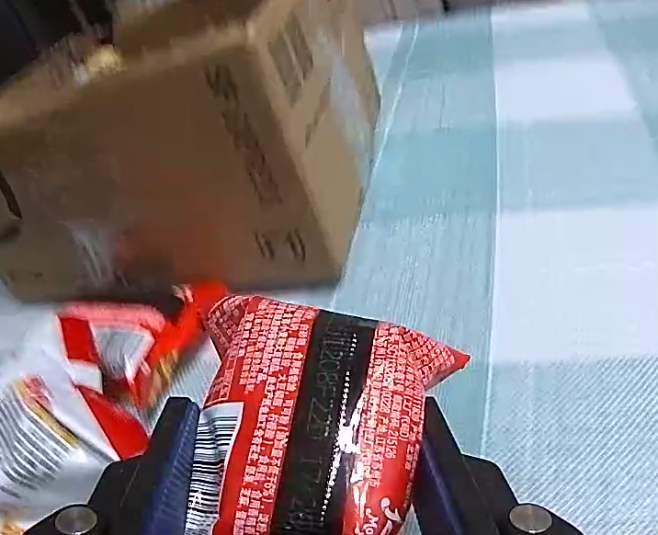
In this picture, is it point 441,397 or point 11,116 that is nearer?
point 441,397

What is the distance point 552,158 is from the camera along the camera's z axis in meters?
0.242

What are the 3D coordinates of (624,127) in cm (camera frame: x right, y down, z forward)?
(14.5, -6.8, 24.3)

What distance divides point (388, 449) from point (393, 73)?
0.320 m

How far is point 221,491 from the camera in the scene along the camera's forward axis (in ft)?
0.308

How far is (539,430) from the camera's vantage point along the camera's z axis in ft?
0.488

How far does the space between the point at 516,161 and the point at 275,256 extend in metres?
0.121

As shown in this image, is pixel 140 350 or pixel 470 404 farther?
pixel 140 350

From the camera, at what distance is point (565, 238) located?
0.203 meters

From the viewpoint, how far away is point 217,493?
0.094 metres

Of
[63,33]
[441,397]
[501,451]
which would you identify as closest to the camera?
[501,451]

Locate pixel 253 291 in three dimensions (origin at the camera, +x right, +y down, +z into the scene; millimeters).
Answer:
(-31, 10, 233)

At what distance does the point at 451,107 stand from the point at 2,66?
7.240ft

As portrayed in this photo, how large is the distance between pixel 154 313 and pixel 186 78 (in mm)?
92

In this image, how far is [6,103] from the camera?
0.282 metres

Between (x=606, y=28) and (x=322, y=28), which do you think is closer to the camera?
(x=322, y=28)

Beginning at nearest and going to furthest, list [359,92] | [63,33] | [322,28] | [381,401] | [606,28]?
[381,401]
[322,28]
[359,92]
[606,28]
[63,33]

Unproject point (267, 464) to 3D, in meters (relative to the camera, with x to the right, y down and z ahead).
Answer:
(-0.010, 0.034, 0.094)

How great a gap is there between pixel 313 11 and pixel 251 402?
17.8 centimetres

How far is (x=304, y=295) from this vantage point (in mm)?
224

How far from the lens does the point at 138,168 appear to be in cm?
19.9

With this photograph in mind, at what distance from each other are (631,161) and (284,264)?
159mm

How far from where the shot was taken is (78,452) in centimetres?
14.7
